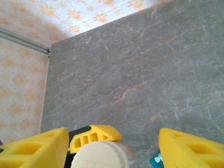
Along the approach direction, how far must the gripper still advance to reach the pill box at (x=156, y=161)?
5.9 in
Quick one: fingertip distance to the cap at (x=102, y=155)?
0.9 in
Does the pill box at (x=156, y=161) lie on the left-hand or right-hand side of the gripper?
Right
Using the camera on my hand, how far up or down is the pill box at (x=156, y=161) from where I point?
9.9 in down
